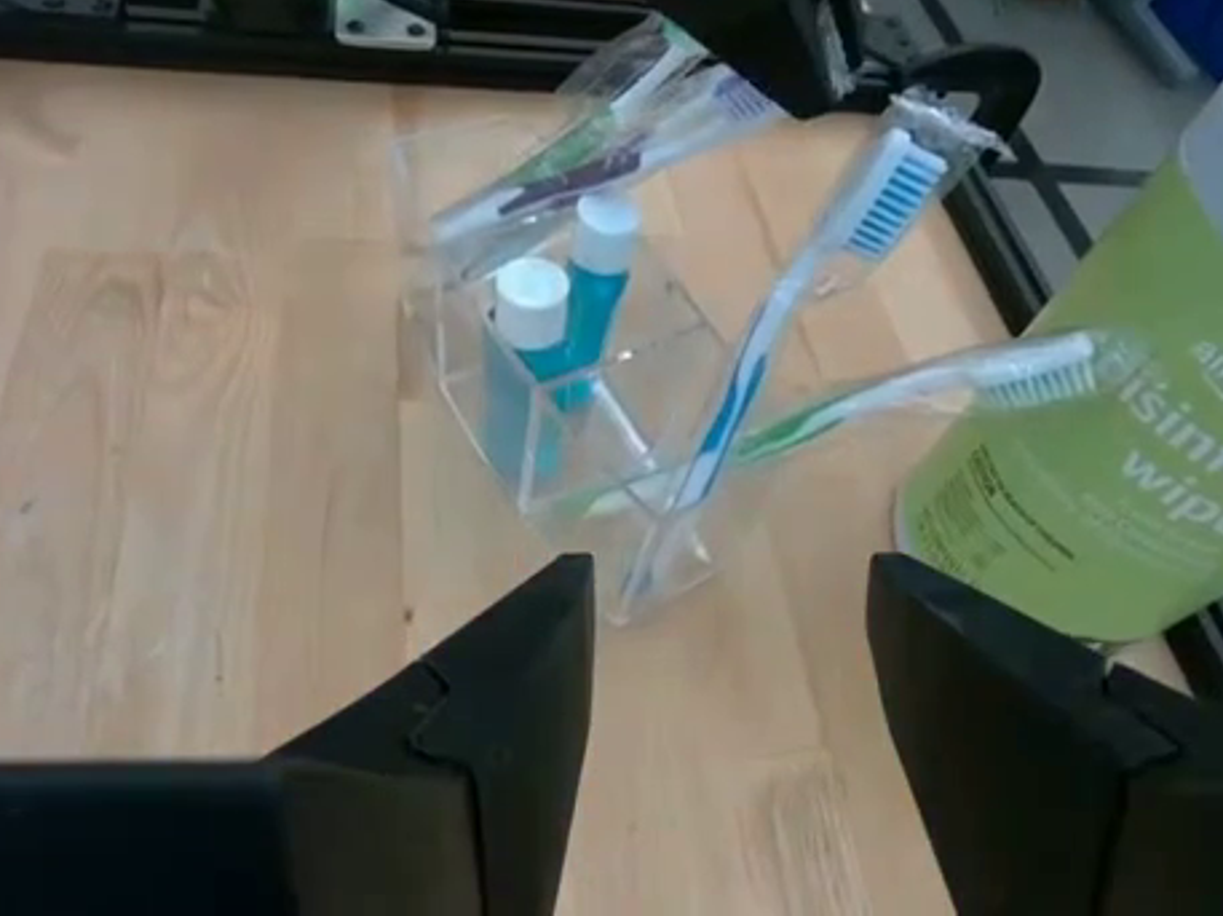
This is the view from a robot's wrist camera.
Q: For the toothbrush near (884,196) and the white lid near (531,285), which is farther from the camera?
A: white lid
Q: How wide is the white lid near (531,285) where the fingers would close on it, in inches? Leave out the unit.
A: 0.8
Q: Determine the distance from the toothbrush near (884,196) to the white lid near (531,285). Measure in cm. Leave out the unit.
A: 11.7
